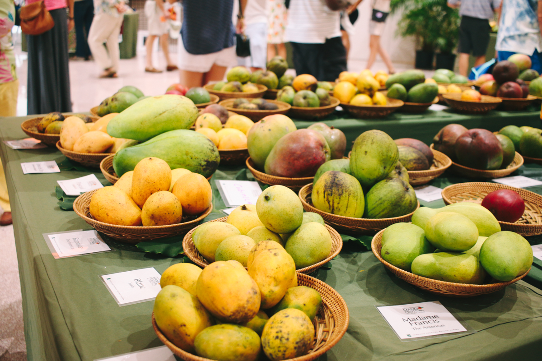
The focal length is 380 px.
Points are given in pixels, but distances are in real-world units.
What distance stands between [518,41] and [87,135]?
3.40 m

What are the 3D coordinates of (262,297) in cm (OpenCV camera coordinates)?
(-1, 19, 61)

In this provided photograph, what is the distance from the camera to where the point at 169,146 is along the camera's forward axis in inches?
49.3

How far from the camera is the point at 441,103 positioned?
2.66 m

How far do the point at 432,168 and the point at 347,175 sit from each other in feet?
2.56

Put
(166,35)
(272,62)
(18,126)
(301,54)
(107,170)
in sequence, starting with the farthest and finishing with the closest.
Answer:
(166,35), (301,54), (272,62), (18,126), (107,170)

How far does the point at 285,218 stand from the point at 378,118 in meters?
1.61

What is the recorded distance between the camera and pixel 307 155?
4.20 ft

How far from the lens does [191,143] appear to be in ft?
4.17

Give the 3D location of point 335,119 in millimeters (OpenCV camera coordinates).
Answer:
(376, -355, 2215)

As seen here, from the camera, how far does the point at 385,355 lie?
68 centimetres

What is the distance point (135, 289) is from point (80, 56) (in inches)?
355

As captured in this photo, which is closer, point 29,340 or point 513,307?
point 513,307

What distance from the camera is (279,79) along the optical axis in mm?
2561

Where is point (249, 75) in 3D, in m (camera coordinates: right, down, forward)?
(-0.14, -0.68, 2.48)

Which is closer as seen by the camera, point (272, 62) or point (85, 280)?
point (85, 280)

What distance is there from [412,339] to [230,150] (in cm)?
102

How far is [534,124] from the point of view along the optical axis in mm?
2531

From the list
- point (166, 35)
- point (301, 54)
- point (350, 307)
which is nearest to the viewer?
point (350, 307)

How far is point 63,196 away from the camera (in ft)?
4.07

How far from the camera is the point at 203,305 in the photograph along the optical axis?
592 millimetres

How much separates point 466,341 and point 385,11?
20.6 ft

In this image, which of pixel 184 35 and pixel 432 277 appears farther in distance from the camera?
pixel 184 35
